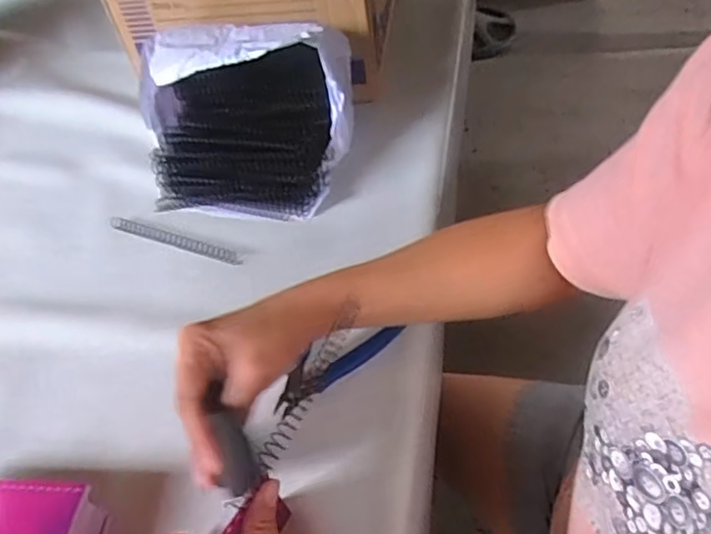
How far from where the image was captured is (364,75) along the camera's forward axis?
647mm

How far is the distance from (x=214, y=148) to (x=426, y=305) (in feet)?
0.91

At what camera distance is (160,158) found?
0.58 meters

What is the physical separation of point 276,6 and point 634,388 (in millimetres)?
499

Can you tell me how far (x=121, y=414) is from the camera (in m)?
0.46

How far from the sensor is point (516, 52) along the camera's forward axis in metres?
2.10

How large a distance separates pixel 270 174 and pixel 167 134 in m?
0.12

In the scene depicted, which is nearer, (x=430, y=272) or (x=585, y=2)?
(x=430, y=272)

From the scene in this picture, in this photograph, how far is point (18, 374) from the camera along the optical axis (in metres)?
0.49

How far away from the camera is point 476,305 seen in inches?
16.31

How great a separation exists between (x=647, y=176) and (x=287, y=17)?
421 mm

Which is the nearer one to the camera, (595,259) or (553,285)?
(595,259)

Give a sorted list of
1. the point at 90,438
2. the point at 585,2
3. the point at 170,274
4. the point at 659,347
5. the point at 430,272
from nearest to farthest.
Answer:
the point at 659,347, the point at 430,272, the point at 90,438, the point at 170,274, the point at 585,2

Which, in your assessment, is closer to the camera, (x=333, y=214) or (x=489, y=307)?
(x=489, y=307)

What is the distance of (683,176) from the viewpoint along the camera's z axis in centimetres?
27.6

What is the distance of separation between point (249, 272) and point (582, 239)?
0.29 meters

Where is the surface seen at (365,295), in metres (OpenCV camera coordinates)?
(0.007, 0.019, 0.393)

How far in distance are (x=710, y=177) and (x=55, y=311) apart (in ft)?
1.67

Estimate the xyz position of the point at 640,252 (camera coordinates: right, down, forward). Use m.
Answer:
(0.150, -0.008, 0.315)

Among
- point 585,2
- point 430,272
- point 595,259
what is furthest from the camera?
point 585,2

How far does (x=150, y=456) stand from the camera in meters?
0.43

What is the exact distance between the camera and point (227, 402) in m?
0.35

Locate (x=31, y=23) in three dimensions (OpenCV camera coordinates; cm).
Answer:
(-48.8, -36.6, 90.0)
